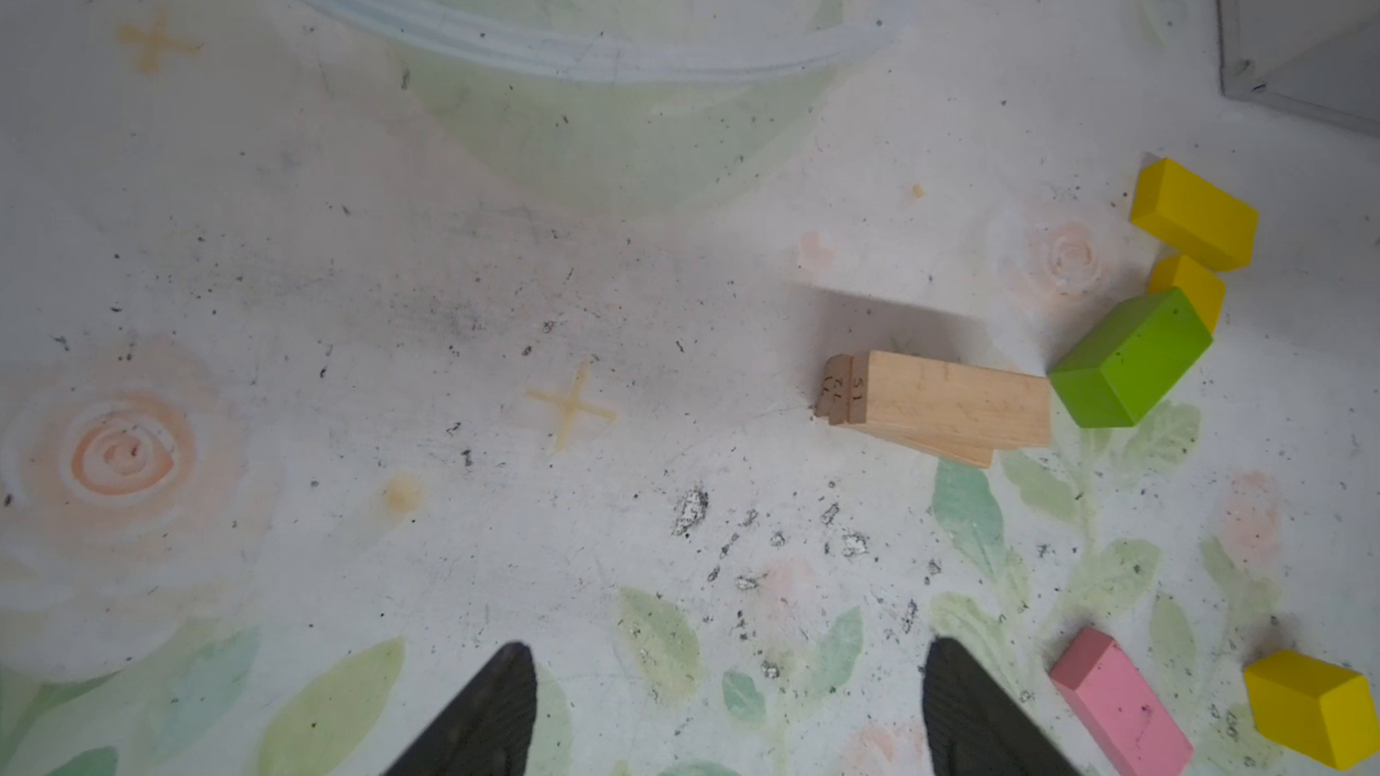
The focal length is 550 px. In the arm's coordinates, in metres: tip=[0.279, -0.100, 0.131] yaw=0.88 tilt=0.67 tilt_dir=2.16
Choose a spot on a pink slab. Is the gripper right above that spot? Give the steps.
Pink slab: at (1094, 675)
Spot straight below the gripper: (656, 561)
Offset right in the picture: about 0.182 m
Offset up in the picture: about -0.047 m
Picture right, in the arm's axes = (cos(yaw), sin(yaw)) = (cos(0.88), sin(0.88)) = (0.637, 0.771)
Picture up, in the arm's axes = (-sin(yaw), cos(yaw)) = (-0.771, 0.637)
Move = offset right * picture right + offset up * picture up = 0.182 * (0.637, 0.771) + (-0.047) * (-0.771, 0.637) = (0.152, 0.110) m
New position = tip + move = (0.279, -0.100) + (0.152, 0.110) = (0.431, 0.010) m
Length of the move = sqrt(0.152^2 + 0.110^2) = 0.188 m
Lined up (within 0.02 m)? 0.188 >= 0.02, so no
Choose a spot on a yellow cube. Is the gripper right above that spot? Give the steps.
Yellow cube: at (1313, 709)
Spot straight below the gripper: (656, 561)
Offset right in the picture: about 0.283 m
Offset up in the picture: about -0.064 m
Picture right, in the arm's axes = (cos(yaw), sin(yaw)) = (cos(0.88), sin(0.88)) = (0.637, 0.771)
Picture up, in the arm's axes = (-sin(yaw), cos(yaw)) = (-0.771, 0.637)
Move = offset right * picture right + offset up * picture up = 0.283 * (0.637, 0.771) + (-0.064) * (-0.771, 0.637) = (0.230, 0.177) m
New position = tip + move = (0.279, -0.100) + (0.230, 0.177) = (0.509, 0.077) m
Length of the move = sqrt(0.230^2 + 0.177^2) = 0.290 m
Lined up (within 0.02 m)? 0.290 >= 0.02, so no
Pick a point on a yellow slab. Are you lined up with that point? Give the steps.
Yellow slab: at (1182, 209)
Spot straight below the gripper: (656, 561)
Offset right in the picture: about 0.254 m
Offset up in the picture: about 0.150 m
Picture right, in the arm's axes = (cos(yaw), sin(yaw)) = (cos(0.88), sin(0.88)) = (0.637, 0.771)
Picture up, in the arm's axes = (-sin(yaw), cos(yaw)) = (-0.771, 0.637)
Move = offset right * picture right + offset up * picture up = 0.254 * (0.637, 0.771) + 0.150 * (-0.771, 0.637) = (0.046, 0.291) m
New position = tip + move = (0.279, -0.100) + (0.046, 0.291) = (0.325, 0.191) m
Length of the move = sqrt(0.046^2 + 0.291^2) = 0.295 m
Lined up (within 0.02 m)? 0.295 >= 0.02, so no
